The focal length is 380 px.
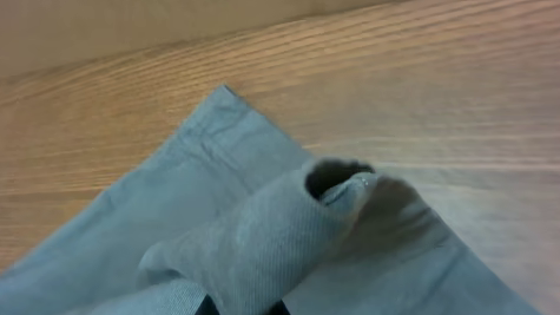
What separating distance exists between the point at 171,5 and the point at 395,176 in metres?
0.248

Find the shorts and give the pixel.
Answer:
(269, 240)

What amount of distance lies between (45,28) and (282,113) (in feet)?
0.869

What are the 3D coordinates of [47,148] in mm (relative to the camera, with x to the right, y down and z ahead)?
(-262, -11, 405)

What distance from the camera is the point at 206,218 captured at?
0.322 meters

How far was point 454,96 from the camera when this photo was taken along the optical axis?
30.7 centimetres

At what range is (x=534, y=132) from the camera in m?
0.283

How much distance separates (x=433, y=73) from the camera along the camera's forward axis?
319 mm

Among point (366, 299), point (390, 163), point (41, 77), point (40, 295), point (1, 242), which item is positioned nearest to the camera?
point (366, 299)

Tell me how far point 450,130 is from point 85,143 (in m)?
0.349

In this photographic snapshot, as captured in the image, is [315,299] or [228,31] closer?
[315,299]

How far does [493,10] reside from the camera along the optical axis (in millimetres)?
325

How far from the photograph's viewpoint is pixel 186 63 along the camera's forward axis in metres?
0.395

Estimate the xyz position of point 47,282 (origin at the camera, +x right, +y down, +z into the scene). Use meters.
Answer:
(-0.218, 0.118, 0.338)

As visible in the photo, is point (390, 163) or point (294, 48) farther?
point (294, 48)

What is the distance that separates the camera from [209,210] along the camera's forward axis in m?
0.324

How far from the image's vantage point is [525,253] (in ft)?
0.846

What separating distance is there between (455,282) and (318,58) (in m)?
0.210
